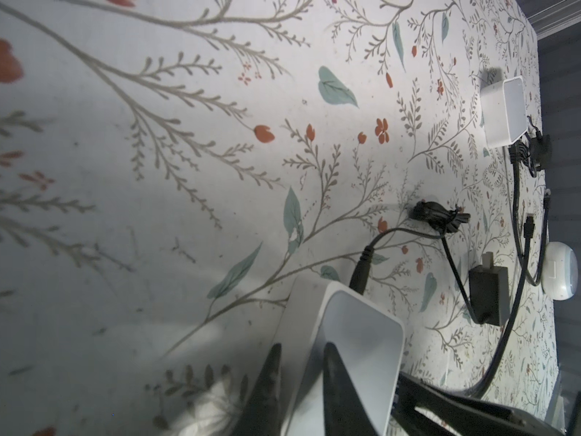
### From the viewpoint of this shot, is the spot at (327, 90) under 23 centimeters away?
yes

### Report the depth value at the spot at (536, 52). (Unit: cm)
49.3 centimeters

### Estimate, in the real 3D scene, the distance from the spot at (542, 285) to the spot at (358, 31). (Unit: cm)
58.4 centimeters

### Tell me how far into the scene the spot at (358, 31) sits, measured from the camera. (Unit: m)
0.151 meters

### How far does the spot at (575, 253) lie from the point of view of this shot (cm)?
50.8 centimeters

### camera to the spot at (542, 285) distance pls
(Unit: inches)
17.6 inches

